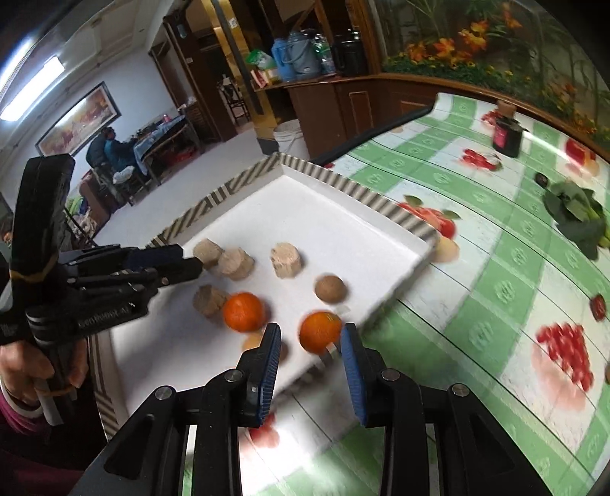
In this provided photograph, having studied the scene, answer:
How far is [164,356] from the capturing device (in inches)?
7.35

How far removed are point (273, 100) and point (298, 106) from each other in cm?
44.8

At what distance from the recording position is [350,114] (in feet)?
3.787

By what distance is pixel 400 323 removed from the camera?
16.3 centimetres

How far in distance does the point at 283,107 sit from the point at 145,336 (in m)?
2.029

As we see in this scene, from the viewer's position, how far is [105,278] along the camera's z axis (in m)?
0.108

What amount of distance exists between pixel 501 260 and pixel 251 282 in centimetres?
23.6

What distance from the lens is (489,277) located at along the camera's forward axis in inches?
6.21

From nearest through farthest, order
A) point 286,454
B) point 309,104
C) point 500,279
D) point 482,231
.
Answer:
point 286,454 < point 500,279 < point 482,231 < point 309,104

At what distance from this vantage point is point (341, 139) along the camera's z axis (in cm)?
131.5

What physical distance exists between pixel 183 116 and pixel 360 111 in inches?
116.11

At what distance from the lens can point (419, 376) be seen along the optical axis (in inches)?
5.33

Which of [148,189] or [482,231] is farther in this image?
[148,189]

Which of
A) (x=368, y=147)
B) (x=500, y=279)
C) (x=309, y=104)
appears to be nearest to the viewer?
(x=500, y=279)

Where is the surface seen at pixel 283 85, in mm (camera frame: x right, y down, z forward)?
(-156, -1256, 1218)

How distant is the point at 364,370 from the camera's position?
3.28 inches

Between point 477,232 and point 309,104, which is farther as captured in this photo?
point 309,104

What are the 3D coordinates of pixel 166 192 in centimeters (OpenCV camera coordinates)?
(-181.8, -103.3, 254.9)

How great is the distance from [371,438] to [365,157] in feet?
1.098

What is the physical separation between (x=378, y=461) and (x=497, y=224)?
0.242 m

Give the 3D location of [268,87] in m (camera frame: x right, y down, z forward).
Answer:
(-0.277, -1.352, 1.331)

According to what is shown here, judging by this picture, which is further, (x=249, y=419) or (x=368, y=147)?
(x=368, y=147)

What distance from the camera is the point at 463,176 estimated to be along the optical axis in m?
0.238
